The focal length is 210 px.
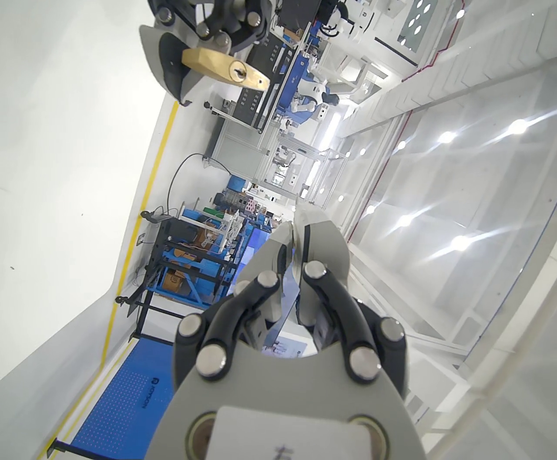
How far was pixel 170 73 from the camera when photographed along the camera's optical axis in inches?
5.24

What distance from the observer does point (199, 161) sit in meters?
2.968

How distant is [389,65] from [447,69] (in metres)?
1.354

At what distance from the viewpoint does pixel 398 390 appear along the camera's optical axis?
0.184 feet

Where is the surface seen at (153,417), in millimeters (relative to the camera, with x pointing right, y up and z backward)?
(-1497, -2225, -2144)

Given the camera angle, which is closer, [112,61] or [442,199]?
[112,61]

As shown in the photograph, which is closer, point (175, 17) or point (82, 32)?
point (175, 17)

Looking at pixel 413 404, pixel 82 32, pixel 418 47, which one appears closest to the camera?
pixel 82 32

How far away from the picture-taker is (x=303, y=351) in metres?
2.851

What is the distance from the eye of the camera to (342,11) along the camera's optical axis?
322.3cm

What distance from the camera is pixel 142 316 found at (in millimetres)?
2898

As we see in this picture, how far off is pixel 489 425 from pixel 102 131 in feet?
16.703

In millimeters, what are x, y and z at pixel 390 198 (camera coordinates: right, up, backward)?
(2394, 519, -4715)

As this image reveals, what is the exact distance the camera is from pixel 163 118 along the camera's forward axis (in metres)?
1.692

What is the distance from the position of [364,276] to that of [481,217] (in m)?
2.300

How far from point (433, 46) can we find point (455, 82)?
1.632 metres

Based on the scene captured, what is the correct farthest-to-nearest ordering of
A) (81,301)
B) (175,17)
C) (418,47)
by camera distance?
(418,47), (81,301), (175,17)

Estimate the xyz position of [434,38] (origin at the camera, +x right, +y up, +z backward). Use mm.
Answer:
(3378, 4146, -4412)

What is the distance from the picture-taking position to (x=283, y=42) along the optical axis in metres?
2.436

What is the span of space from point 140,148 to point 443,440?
207.69 inches

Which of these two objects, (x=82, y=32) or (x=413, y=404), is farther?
(x=413, y=404)

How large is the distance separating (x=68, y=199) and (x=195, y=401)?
1.462 feet

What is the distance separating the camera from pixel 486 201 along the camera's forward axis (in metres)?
3.094
